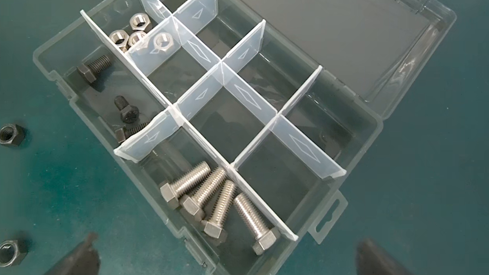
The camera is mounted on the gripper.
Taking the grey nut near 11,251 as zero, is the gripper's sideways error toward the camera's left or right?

Right

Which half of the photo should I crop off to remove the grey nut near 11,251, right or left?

Left

